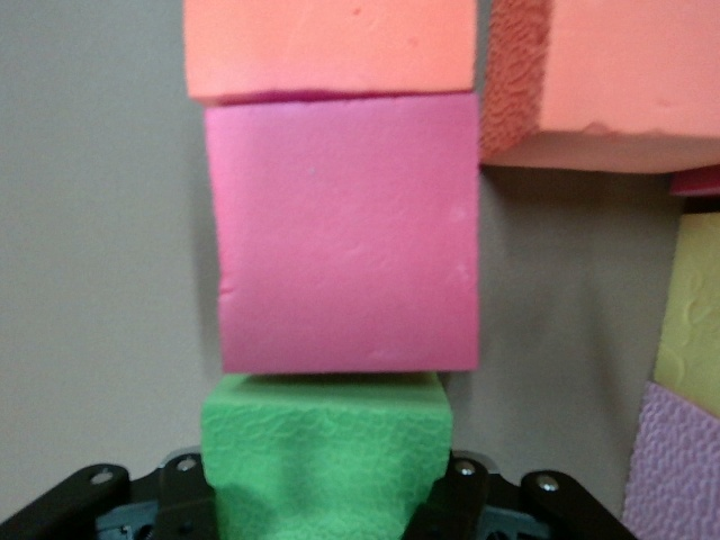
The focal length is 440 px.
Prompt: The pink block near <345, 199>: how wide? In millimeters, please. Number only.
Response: 56

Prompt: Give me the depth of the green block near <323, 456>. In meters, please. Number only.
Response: 0.098

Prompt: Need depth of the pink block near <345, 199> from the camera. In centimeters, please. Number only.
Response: 9.4

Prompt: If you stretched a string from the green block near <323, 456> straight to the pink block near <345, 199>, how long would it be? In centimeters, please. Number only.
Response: 5.7

